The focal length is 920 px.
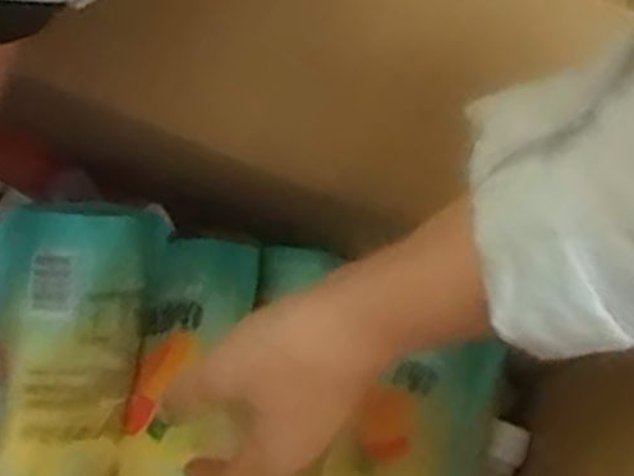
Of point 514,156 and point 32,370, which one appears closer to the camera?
point 514,156

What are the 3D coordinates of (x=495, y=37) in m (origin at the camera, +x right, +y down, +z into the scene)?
(0.075, -0.085, 0.401)

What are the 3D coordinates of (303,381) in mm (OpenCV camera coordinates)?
(-6, 55, 358)

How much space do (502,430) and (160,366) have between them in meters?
0.191

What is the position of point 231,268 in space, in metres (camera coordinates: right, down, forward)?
(-0.045, 0.016, 0.486)

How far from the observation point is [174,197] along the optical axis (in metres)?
0.552

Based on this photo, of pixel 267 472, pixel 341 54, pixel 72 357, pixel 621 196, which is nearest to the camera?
pixel 621 196

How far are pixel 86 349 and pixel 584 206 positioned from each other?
0.275 m

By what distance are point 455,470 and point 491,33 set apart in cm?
23.3

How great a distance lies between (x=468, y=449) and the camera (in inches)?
20.03

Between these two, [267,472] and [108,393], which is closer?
[267,472]

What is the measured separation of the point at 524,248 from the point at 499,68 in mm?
127

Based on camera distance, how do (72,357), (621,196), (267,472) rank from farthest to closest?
(72,357)
(267,472)
(621,196)

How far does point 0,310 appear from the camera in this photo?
1.473 ft

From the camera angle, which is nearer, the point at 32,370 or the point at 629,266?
the point at 629,266

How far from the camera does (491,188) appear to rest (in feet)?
0.997

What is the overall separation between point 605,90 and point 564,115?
1.4 cm

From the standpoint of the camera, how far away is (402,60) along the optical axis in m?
0.416

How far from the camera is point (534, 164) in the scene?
0.298 metres

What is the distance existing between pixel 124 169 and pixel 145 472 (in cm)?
17.3

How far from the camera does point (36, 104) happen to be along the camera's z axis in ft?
1.626

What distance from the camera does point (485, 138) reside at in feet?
1.023

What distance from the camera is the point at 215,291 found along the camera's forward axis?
18.99 inches
